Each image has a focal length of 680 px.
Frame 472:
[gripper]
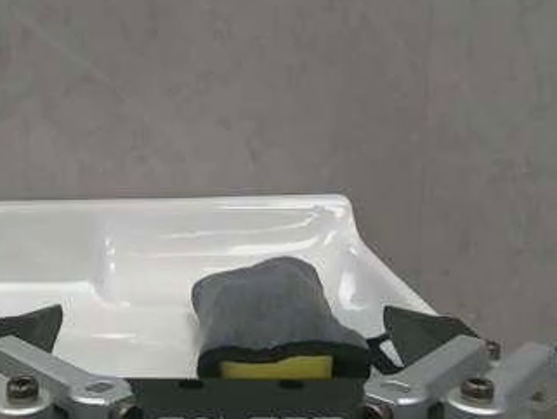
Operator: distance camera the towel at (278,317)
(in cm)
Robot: 40.7 centimeters
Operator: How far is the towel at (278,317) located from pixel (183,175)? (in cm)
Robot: 22.9 centimeters
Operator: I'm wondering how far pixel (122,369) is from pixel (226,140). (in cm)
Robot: 22.5 centimeters
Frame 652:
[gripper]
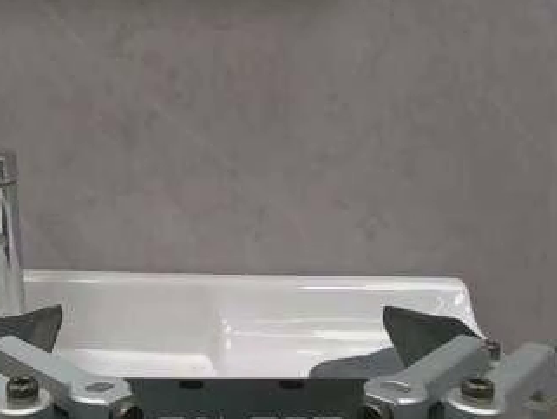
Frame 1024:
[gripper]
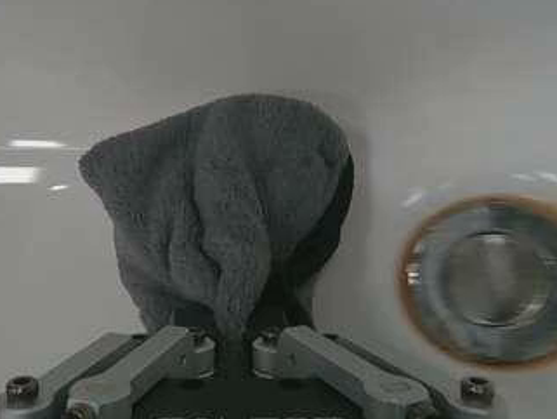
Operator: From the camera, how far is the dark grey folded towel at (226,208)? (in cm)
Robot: 20.2 centimeters
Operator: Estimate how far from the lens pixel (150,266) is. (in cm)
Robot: 20.3 centimeters
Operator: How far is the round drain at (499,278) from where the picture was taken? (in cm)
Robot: 24.1 centimeters
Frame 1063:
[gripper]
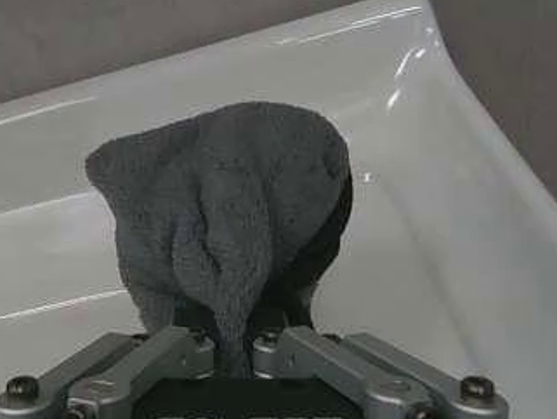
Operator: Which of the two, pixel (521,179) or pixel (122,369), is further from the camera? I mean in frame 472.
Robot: pixel (521,179)
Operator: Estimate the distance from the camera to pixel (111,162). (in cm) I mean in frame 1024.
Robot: 20.9 centimeters
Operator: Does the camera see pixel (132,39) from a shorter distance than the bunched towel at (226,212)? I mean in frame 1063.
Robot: nope
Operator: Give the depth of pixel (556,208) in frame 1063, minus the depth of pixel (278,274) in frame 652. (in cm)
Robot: -32.7 centimeters
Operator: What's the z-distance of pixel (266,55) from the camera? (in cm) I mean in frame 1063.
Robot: 40.9 centimeters
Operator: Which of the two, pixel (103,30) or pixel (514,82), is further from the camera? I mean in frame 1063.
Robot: pixel (514,82)
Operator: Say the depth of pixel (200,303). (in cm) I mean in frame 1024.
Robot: 19.5 centimeters
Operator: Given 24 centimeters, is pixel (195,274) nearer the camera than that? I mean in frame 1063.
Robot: yep
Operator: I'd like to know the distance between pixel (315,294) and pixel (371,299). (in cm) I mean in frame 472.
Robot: 7.4 centimeters
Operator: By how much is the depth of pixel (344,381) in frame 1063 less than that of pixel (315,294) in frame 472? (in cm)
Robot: 29.6 centimeters
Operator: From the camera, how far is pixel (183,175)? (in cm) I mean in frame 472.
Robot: 59.9 centimeters
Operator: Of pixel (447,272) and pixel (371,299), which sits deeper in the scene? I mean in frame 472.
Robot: pixel (447,272)
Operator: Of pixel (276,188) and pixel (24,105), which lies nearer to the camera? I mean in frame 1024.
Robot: pixel (276,188)
